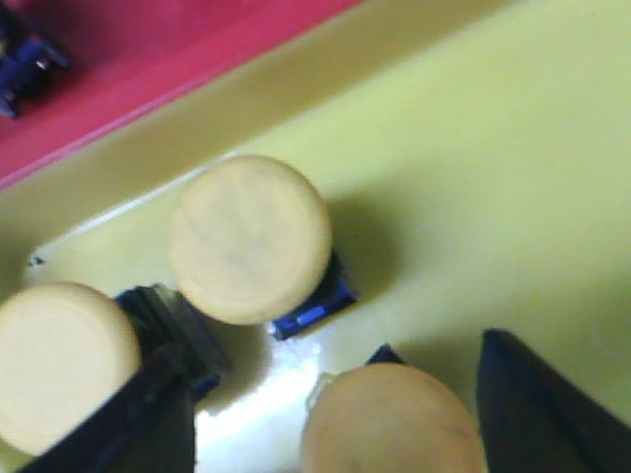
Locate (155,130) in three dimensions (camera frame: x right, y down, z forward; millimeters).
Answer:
(-51, -34, 218)

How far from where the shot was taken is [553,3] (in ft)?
0.746

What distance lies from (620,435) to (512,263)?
141mm

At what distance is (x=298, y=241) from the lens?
151 millimetres

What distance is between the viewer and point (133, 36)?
24.8 cm

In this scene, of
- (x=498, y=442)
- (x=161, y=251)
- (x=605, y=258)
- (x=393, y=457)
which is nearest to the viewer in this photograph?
(x=498, y=442)

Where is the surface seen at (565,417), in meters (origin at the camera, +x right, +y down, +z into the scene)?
(0.031, 0.022, 0.085)

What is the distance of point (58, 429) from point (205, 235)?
0.053 metres

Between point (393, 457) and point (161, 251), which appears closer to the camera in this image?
point (393, 457)

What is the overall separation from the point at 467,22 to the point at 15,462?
0.200 meters

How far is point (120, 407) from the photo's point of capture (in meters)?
0.092

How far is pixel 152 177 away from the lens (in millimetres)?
235

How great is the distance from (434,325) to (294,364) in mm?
47

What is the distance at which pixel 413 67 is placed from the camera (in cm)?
23.2

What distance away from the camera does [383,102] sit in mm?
232

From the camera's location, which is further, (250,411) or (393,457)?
(250,411)

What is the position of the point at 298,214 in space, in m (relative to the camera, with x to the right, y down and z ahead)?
(-0.004, -0.005, 0.152)

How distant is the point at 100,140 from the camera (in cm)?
21.3

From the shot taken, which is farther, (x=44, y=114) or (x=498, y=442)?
(x=44, y=114)

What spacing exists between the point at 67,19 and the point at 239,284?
155 mm

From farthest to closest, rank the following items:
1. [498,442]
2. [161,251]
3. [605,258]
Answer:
[161,251] → [605,258] → [498,442]

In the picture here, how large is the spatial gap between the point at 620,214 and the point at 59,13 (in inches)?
8.31

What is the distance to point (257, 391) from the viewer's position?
0.739 ft
